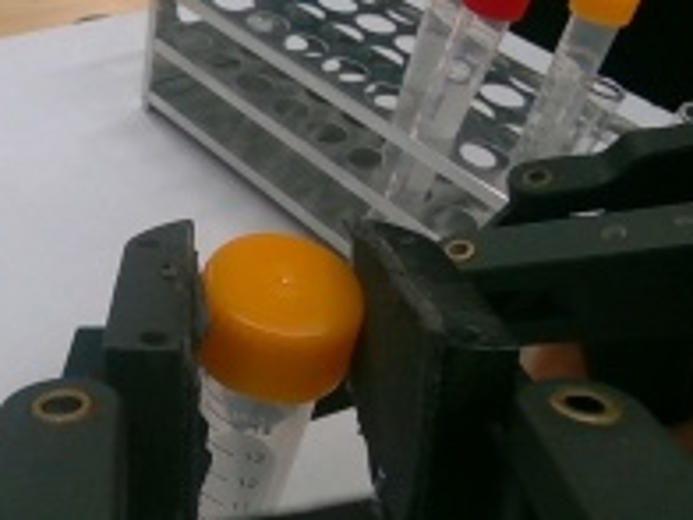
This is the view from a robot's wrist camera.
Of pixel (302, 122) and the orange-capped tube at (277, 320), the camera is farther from pixel (302, 122).
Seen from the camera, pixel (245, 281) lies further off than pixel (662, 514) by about 27 millimeters.
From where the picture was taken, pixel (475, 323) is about 74 millimeters away.
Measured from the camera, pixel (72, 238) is 309 millimeters away.
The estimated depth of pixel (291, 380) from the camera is 86 millimeters.
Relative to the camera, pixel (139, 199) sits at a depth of 341 millimeters.
